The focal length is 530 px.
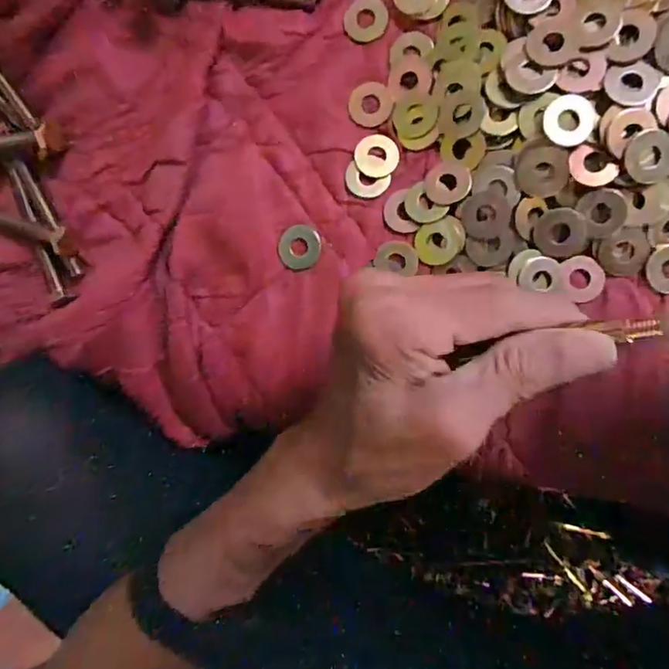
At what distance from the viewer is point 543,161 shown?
26.8 cm

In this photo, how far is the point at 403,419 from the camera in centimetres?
17.9

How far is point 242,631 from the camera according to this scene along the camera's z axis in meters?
0.508

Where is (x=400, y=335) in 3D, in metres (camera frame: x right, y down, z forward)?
(0.022, 0.000, 0.173)

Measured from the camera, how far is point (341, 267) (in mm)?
302

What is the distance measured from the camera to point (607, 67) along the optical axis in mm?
259

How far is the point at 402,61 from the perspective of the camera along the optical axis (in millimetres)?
293

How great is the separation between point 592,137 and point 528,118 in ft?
0.107

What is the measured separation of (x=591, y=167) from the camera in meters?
0.267

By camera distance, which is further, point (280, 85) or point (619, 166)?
point (280, 85)

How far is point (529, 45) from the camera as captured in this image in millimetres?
266

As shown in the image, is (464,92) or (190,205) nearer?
(464,92)

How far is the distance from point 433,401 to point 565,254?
0.484ft

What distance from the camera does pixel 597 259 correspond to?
10.94 inches

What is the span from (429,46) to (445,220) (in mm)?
97

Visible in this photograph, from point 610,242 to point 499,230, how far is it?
0.058 meters

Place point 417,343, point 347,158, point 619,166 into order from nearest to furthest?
point 417,343 → point 619,166 → point 347,158

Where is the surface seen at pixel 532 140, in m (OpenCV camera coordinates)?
(0.101, -0.099, 0.268)

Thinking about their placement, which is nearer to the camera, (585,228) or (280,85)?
(585,228)

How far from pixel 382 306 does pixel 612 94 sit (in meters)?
0.182

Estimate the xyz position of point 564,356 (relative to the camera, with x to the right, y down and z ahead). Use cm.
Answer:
(8.2, 0.8, 18.7)

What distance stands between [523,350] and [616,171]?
0.136 metres

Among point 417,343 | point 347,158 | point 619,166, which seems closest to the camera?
point 417,343
